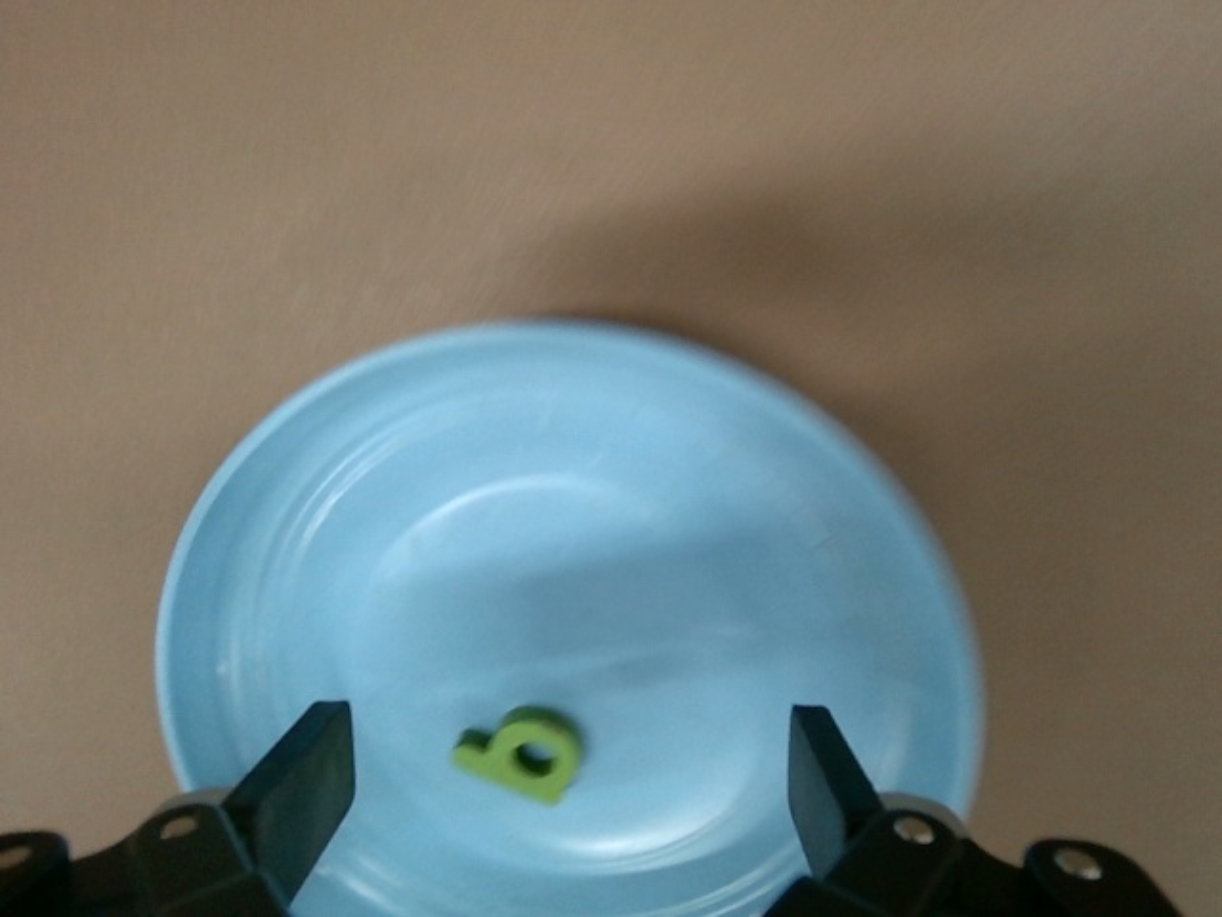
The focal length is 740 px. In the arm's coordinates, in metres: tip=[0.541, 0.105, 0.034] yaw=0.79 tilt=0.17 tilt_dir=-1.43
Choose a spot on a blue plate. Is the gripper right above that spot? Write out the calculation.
Blue plate: pixel (596, 524)
Where the gripper would land: (590, 673)
Offset right in the image ~ 0.004 m
Offset up in the image ~ 0.042 m
Image right, in the arm's axes = (cos(yaw), sin(yaw)) = (cos(0.79), sin(0.79)) = (0.704, 0.710)
Image up, in the arm's axes = (-sin(yaw), cos(yaw)) = (-0.710, 0.704)
Move = offset right * image right + offset up * image up = 0.004 * (0.704, 0.710) + 0.042 * (-0.710, 0.704) = (-0.027, 0.032) m
Goal = tip + move = (0.541, 0.105) + (-0.027, 0.032) = (0.514, 0.137) m
Distance to move = sqrt((-0.027)**2 + 0.032**2) = 0.042 m
Lined up (within 0.02 m)? 0.042 >= 0.02, so no
